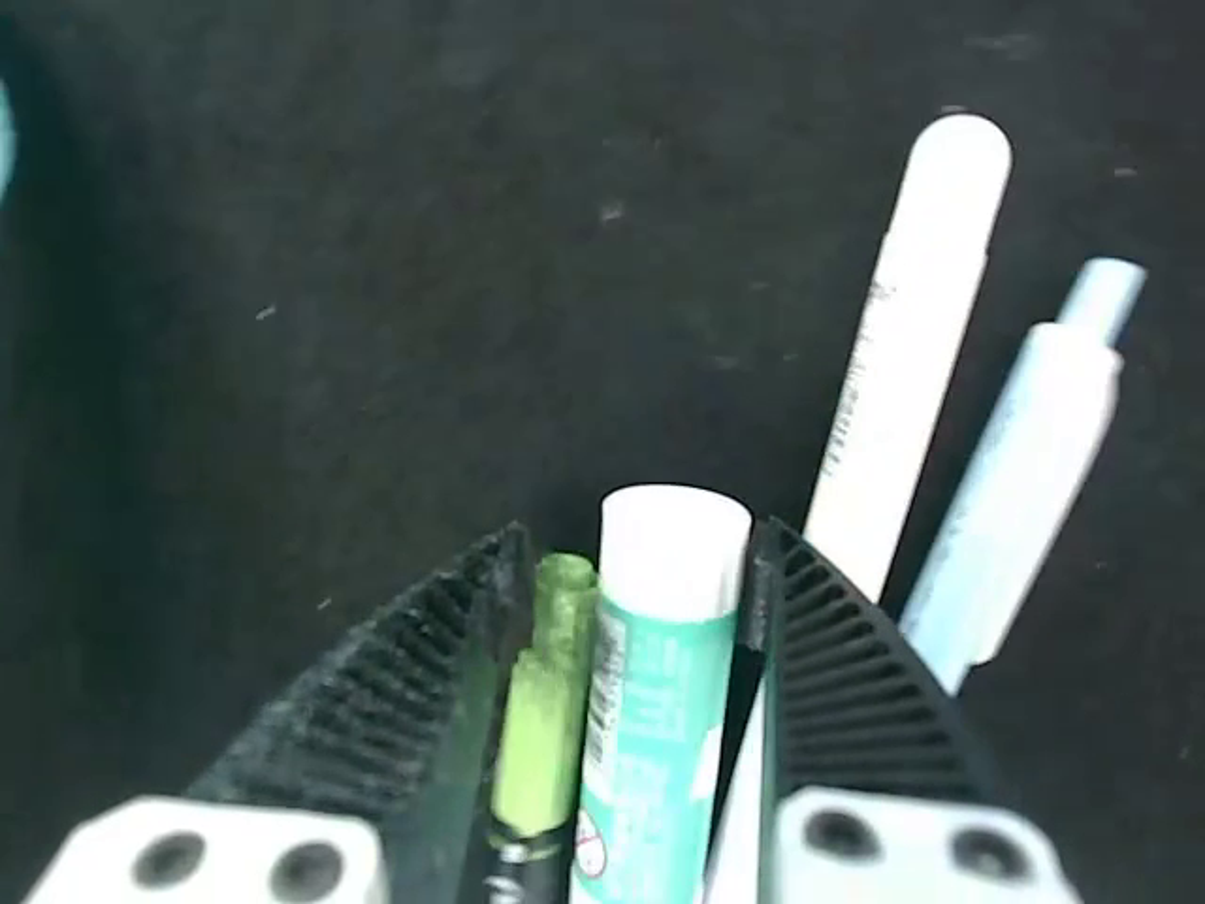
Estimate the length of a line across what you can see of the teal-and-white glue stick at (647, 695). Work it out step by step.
Physical size ≈ 1.9 cm
Endpoints: (589, 691), (726, 702)
Size in pixels = √((726 − 589)² + (702 − 691)²) = 137 px
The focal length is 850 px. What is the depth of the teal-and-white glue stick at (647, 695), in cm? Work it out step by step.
Distance = focal length × physical size ÷ size in pixels = 850 × 1.9 ÷ 137 = 11.8 cm
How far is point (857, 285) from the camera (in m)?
0.120
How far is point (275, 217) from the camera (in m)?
0.119
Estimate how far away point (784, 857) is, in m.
0.074
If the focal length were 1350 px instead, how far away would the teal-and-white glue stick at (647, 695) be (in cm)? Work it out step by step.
Distance = focal length × physical size ÷ size in pixels = 1350 × 1.9 ÷ 137 = 18.7 cm
